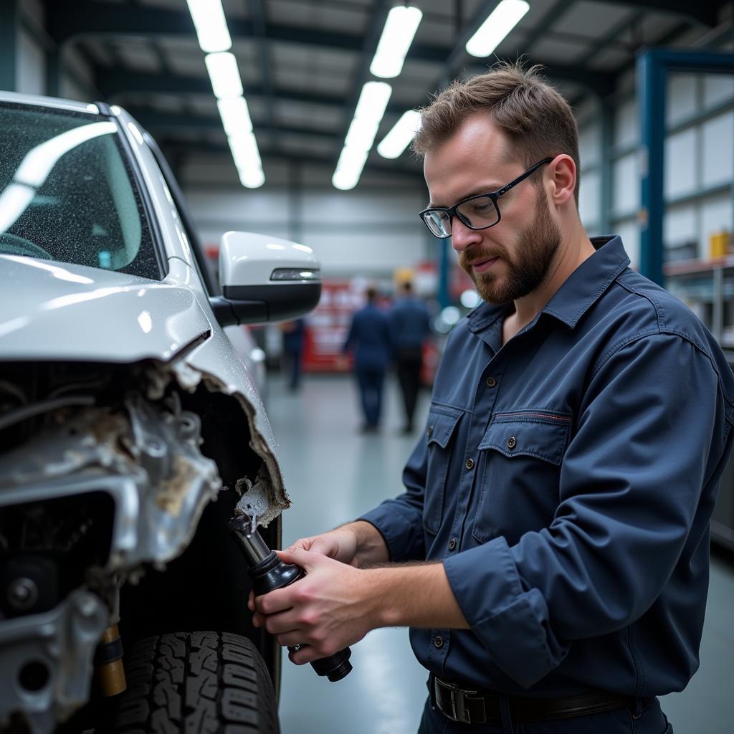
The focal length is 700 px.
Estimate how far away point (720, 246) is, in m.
4.871
